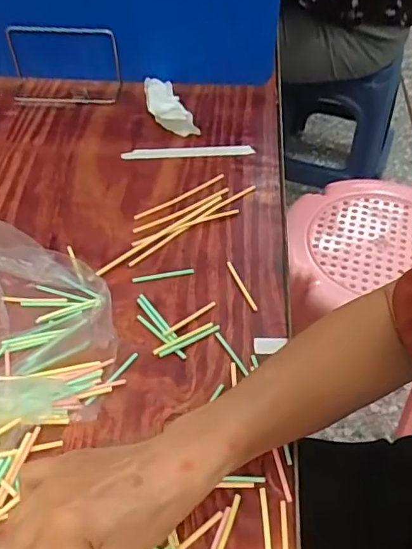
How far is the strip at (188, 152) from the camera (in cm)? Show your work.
Edges: (120, 154), (254, 150)
Actual span ≈ 16.8 cm
Apparent span = √((254 - 120)² + (154 - 150)²) = 134 px
Focal length ≈ 500 px
Depth = focal length × actual span / apparent span = 500 × 16.8 / 134 = 62.7 cm
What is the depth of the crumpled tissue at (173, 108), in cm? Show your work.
Edges: (146, 77), (186, 136)
Actual span ≈ 9.5 cm
Apparent span = √((186 - 146)² + (136 - 77)²) = 71 px
Depth = focal length × actual span / apparent span = 500 × 9.5 / 71 = 66.9 cm
